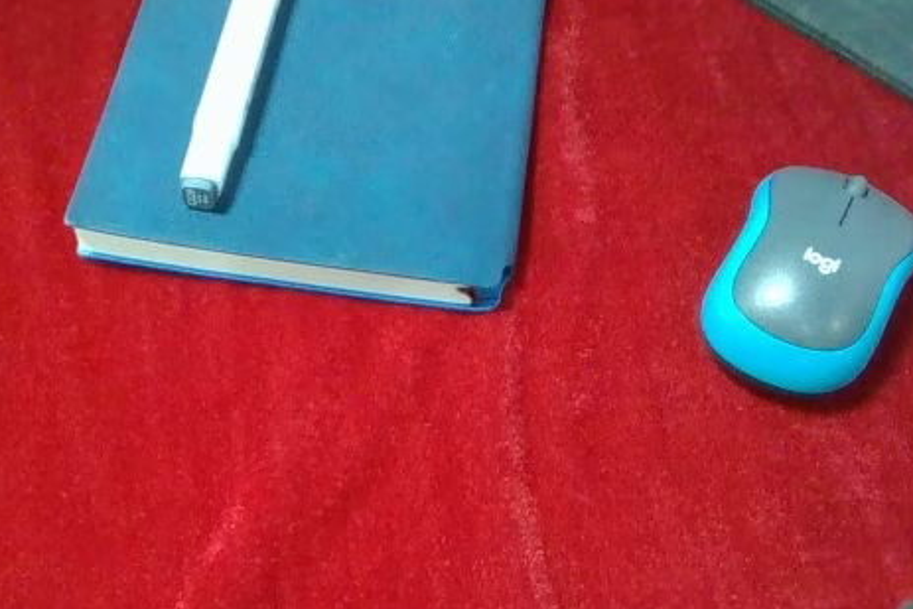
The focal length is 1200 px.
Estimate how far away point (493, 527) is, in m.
0.379
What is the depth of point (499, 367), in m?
0.409
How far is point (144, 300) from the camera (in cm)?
42.6
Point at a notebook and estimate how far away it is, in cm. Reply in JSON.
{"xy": [379, 172], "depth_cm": 43.4}
